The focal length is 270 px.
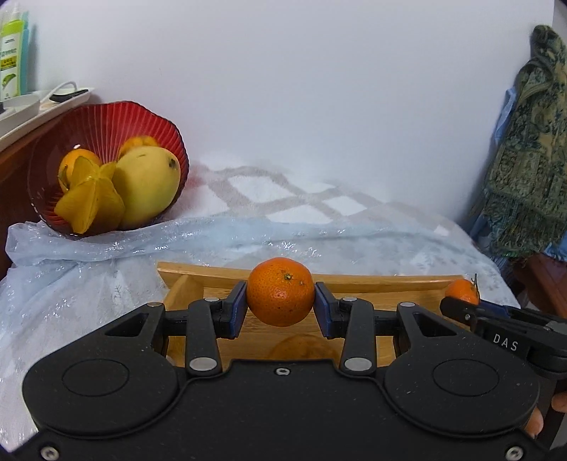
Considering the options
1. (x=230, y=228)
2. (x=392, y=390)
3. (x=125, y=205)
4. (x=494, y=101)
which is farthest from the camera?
(x=494, y=101)

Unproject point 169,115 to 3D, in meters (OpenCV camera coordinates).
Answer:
(-0.212, -0.204, 0.438)

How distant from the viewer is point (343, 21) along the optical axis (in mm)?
358

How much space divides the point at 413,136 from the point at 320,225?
1.091 feet

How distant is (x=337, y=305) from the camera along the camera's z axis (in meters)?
0.112

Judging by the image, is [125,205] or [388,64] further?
[388,64]

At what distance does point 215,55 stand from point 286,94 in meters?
0.147

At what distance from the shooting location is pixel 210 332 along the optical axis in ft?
0.252

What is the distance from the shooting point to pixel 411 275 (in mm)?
335

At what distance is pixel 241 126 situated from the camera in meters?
0.470

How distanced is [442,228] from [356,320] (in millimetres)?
550

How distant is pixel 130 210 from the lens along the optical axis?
0.244 meters

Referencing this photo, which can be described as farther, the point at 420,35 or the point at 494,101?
the point at 494,101

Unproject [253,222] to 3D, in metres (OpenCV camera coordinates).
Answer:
(-0.035, -0.001, 0.323)

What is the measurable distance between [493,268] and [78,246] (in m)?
0.706

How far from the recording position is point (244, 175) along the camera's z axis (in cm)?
46.2

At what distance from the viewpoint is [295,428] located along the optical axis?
0.133 feet

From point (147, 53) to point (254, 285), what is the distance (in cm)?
46.6

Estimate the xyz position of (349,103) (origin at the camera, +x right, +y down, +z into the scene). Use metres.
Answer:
(0.129, -0.229, 0.457)

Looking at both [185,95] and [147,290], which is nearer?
[147,290]

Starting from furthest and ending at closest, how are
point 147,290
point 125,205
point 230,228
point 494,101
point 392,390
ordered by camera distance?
point 494,101 > point 230,228 > point 125,205 > point 147,290 > point 392,390

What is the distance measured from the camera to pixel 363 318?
0.087 m

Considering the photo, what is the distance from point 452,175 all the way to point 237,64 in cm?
56.1
